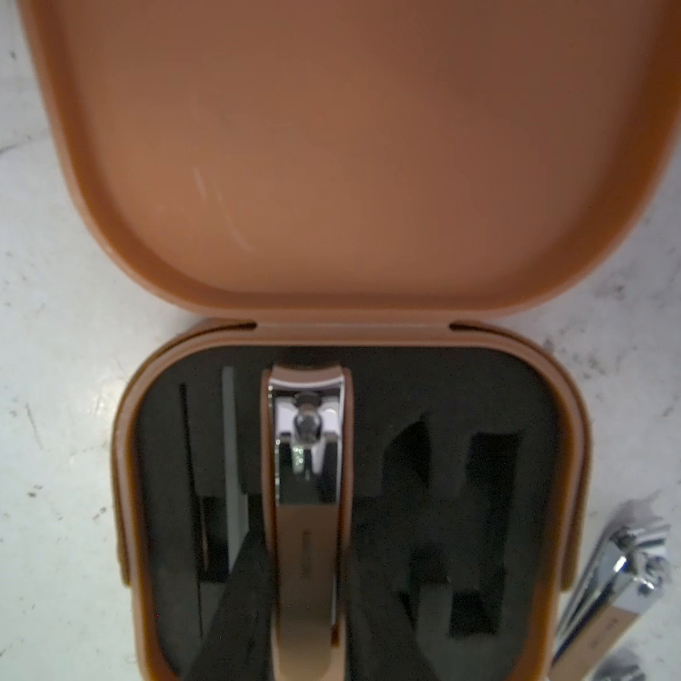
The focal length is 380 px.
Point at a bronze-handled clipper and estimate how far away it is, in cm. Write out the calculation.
Location: (305, 395)
Edge pixels: (264, 523), (349, 523)
Apparent span = 349 - 264 = 85 px
Actual span ≈ 1.8 cm
Distance from the camera = focal length · actual span / apparent span = 380 · 1.8 / 85 = 8.0 cm
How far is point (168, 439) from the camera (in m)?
0.090
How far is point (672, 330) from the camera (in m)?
0.102
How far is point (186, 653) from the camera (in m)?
0.102
